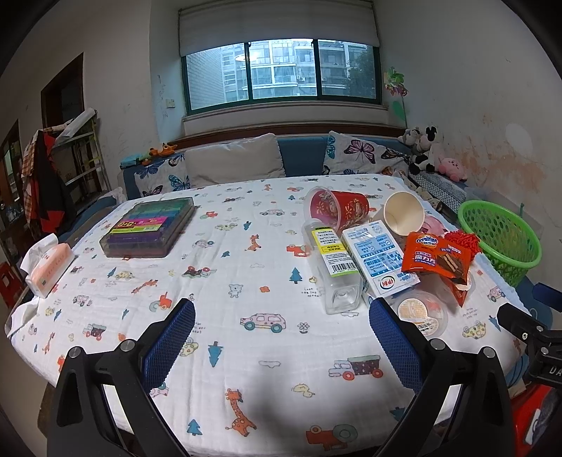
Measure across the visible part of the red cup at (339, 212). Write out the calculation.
Actual size ≈ 12.4 cm
Edge pixels: (304, 206), (366, 217)
Size in pixels = √((366 − 304)² + (217 − 206)²) = 63 px
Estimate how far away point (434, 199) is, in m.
1.03
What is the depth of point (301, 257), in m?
0.35
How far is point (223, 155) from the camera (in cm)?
120.4
